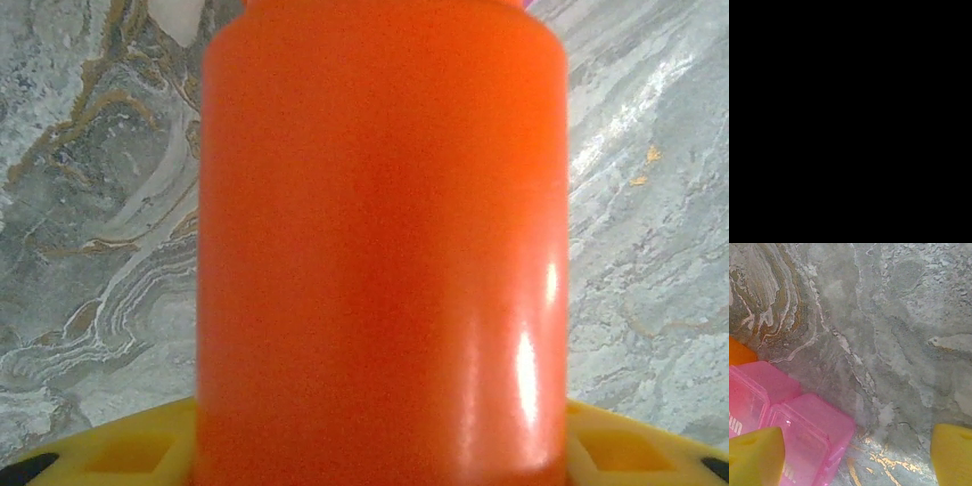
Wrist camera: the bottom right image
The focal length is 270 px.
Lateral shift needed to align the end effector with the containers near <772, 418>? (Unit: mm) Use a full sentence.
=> The sideways correction needed to align the end effector with the containers near <772, 418> is 32mm to the left.
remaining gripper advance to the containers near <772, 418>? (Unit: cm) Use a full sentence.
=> The forward distance from the fingertips along the approach axis to the containers near <772, 418> is 0.7cm.
